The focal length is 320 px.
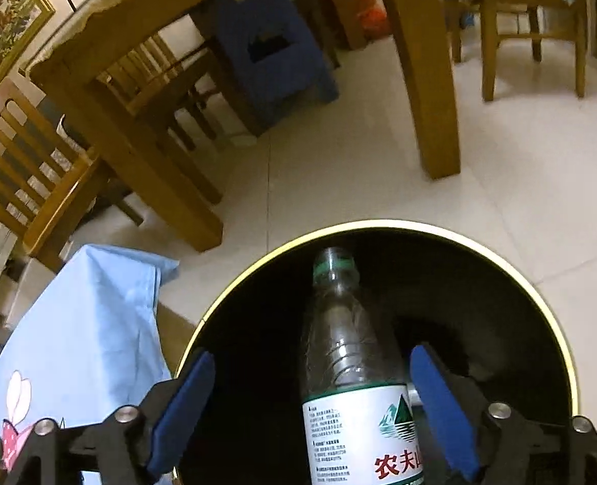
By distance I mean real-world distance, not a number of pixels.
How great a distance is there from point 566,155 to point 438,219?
18.33 inches

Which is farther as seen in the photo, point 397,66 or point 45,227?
point 397,66

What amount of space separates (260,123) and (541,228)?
108.3 cm

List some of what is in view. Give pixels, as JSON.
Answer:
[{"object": "round black bin", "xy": [557, 335]}, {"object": "clear plastic bottle", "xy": [358, 427]}]

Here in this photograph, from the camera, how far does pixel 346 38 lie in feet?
4.836

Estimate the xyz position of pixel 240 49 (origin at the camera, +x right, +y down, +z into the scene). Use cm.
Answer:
(-21.8, -72.1, 99.4)

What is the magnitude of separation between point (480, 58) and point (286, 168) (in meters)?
1.011

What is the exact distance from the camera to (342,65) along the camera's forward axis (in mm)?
1429

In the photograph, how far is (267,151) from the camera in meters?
1.150

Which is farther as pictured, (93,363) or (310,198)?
(310,198)

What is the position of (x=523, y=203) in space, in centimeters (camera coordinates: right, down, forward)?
(52.8, -10.3, 59.9)

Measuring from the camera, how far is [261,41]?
3.241 ft

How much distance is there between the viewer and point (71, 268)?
27.5 cm

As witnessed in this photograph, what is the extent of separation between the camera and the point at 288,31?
3.199 feet

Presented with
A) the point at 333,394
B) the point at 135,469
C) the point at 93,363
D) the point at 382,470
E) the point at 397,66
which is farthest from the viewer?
the point at 397,66

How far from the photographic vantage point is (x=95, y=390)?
0.164 metres

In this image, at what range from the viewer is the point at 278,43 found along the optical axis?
100.6cm

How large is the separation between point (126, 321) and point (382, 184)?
0.731m
